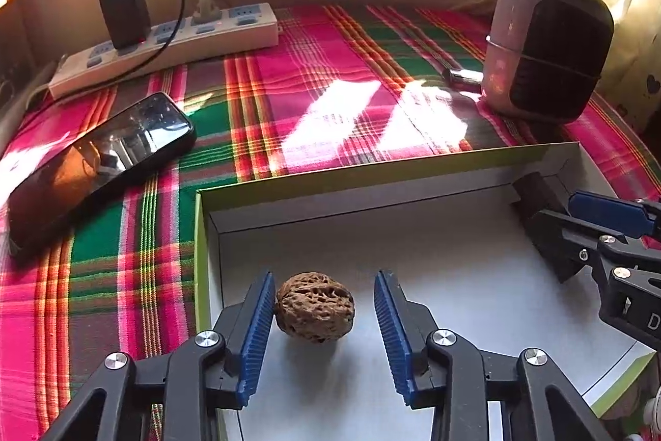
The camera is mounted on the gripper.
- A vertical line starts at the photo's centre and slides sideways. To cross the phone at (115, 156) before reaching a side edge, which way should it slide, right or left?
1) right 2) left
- 2) left
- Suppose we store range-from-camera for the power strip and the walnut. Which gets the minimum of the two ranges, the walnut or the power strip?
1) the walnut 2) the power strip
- 1) the walnut
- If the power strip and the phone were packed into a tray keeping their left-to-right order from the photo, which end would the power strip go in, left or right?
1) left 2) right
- 2) right
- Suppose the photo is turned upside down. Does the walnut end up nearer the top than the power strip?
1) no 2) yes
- 2) yes
